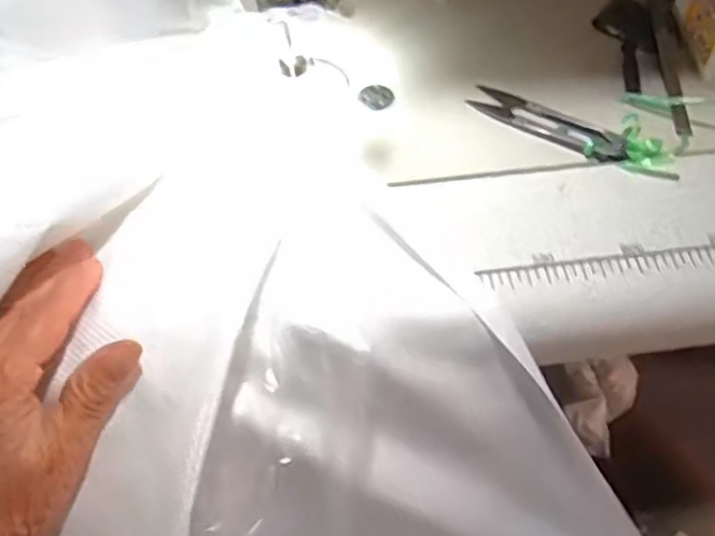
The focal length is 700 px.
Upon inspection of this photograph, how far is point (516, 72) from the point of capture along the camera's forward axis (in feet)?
1.49

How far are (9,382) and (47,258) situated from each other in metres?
0.08

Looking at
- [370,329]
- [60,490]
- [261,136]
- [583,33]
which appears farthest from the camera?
[583,33]

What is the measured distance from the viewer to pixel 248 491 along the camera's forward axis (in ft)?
1.12

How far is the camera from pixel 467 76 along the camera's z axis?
0.45 metres

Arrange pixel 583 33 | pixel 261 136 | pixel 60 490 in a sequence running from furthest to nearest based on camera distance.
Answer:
pixel 583 33 > pixel 261 136 > pixel 60 490

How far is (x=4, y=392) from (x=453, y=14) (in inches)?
14.07

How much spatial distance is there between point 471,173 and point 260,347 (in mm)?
160

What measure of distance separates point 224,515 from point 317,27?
306 mm

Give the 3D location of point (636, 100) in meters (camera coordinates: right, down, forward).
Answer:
(0.171, -0.101, 0.423)

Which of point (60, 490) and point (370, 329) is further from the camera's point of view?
point (370, 329)

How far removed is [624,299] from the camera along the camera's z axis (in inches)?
14.04

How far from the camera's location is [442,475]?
37.0cm

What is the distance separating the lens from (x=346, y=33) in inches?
18.55

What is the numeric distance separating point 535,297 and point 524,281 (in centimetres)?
1.1

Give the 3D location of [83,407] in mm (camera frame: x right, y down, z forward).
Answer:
(-115, 60, 307)

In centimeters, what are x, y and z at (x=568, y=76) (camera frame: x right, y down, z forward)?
(13.5, -12.0, 44.5)

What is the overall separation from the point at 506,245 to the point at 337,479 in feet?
0.50

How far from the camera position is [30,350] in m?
0.31

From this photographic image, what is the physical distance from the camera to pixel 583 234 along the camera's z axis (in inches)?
14.85

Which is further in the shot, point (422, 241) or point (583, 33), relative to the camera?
point (583, 33)

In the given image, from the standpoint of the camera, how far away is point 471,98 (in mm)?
439
